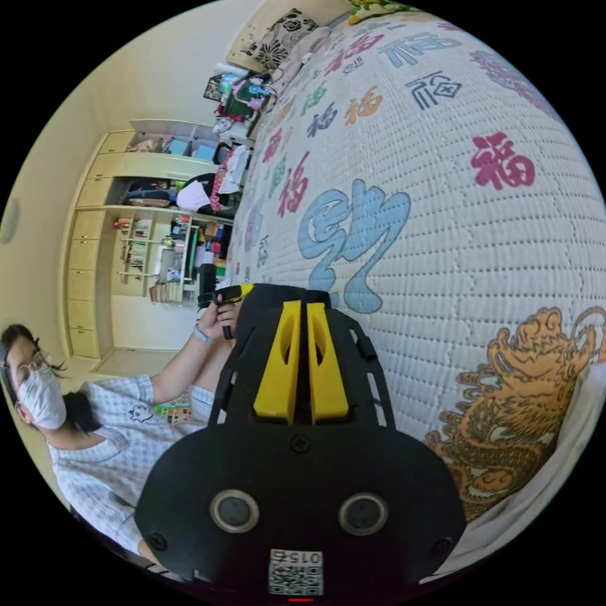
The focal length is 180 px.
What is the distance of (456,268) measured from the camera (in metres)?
0.078

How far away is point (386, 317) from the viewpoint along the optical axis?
0.121 m

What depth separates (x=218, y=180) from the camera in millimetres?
1267

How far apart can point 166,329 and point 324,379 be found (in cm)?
313.9

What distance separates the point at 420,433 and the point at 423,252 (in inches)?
4.76

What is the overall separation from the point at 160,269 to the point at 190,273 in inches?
22.86

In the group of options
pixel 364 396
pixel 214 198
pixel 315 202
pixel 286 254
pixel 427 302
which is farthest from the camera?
pixel 214 198

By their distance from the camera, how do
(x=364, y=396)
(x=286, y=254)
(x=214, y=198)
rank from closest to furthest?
1. (x=364, y=396)
2. (x=286, y=254)
3. (x=214, y=198)

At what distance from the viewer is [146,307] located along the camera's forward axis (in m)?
2.077

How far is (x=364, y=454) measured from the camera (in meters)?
0.041

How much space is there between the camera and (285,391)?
2.58 inches

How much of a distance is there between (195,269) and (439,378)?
2.666 metres

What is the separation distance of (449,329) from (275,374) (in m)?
0.098

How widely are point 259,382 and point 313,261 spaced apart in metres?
0.163

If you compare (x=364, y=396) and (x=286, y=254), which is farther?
(x=286, y=254)

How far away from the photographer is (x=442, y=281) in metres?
0.087

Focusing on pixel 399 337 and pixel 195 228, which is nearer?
pixel 399 337

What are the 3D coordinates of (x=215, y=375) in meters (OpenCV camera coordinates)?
(-0.294, 0.226, 0.519)

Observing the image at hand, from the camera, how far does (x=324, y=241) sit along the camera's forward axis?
0.187 meters

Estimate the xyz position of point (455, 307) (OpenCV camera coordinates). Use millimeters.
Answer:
(87, 0, 79)

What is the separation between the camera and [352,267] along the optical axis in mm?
152

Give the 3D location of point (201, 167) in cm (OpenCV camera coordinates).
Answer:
(-132.2, -179.0, 161.5)

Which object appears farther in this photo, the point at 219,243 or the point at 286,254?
the point at 219,243
